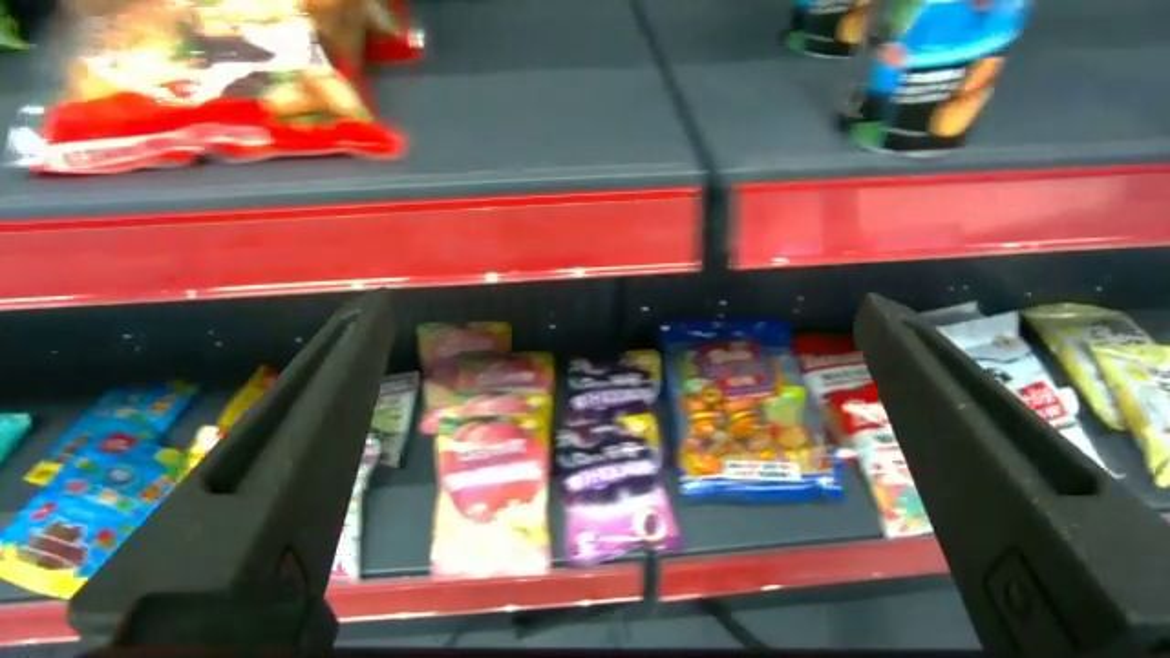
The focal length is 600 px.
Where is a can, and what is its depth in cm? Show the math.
Position in the image: (933, 55)
Edge pixels: (861, 49), (993, 87)
Size in pixels = √((993 - 861)² + (87 - 49)²) = 137 px
Real size ≈ 6.0 cm
Distance from the camera = focal length · real size / size in pixels = 600 · 6.0 / 137 = 26.3 cm
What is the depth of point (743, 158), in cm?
29.4
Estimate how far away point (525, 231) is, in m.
0.280
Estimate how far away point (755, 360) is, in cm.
69.9
